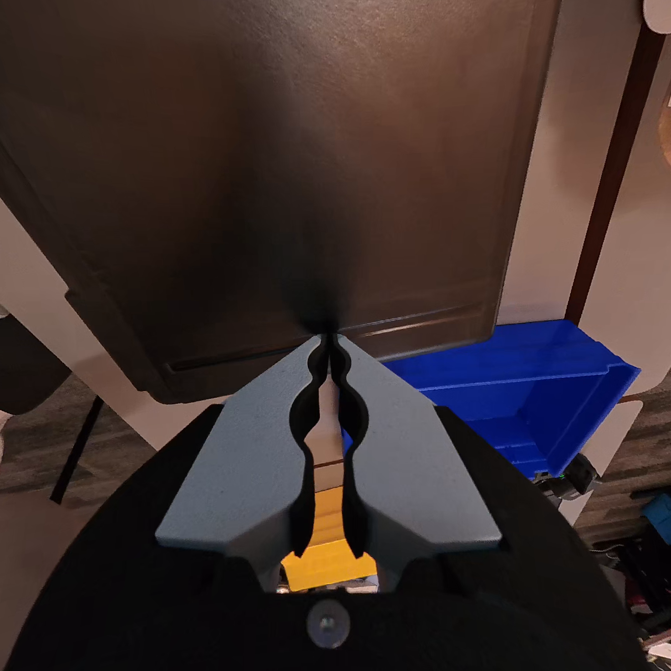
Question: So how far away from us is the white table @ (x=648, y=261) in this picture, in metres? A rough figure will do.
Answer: 0.42 metres.

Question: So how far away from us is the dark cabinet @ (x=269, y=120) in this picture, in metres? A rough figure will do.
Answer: 0.10 metres.

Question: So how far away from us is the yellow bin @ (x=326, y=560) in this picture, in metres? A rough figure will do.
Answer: 0.68 metres.

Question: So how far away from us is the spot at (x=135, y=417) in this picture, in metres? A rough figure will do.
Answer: 0.47 metres.

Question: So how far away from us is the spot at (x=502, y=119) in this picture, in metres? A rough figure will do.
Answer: 0.11 metres.

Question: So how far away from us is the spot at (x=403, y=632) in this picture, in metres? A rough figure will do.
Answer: 0.05 metres.

